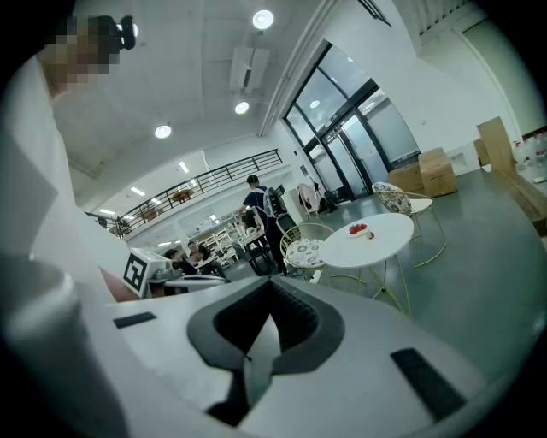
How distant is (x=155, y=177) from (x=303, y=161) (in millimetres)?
6041

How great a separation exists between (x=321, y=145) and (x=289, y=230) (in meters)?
4.078

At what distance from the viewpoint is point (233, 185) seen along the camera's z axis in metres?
4.832

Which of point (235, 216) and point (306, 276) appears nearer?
point (306, 276)

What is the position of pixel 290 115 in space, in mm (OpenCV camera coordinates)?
(725, -4163, 4562)

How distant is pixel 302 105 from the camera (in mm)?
3859

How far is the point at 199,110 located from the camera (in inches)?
142.06

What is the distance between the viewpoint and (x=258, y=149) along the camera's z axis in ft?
18.121

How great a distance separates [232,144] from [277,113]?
7.708 feet

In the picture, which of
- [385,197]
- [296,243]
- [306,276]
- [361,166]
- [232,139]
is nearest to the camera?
[385,197]

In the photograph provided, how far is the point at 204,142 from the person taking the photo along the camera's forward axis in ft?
14.916

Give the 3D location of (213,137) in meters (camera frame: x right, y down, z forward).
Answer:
(-2.488, -3.297, 4.644)

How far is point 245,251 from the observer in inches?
87.36

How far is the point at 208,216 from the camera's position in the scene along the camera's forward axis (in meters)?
4.639

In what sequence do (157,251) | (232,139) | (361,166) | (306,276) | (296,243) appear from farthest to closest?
(232,139)
(157,251)
(361,166)
(306,276)
(296,243)

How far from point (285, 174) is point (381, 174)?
3811 mm

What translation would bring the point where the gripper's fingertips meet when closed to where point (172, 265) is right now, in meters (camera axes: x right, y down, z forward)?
(-0.191, 0.045, 0.101)

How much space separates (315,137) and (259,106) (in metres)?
2.887

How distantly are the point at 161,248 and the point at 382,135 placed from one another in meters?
7.830

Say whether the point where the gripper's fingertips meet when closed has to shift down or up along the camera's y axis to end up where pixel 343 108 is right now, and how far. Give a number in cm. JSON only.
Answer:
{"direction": "up", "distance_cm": 313.3}

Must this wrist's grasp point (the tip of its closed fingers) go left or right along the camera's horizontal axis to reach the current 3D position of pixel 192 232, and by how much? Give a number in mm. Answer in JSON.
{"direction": "left", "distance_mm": 2998}

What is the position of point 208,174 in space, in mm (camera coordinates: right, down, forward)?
(-2568, -1657, 4774)

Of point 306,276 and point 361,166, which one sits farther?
point 361,166

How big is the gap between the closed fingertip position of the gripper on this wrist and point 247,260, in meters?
2.279

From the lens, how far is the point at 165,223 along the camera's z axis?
394.6 centimetres

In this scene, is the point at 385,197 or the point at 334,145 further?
the point at 334,145

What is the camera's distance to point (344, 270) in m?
1.295
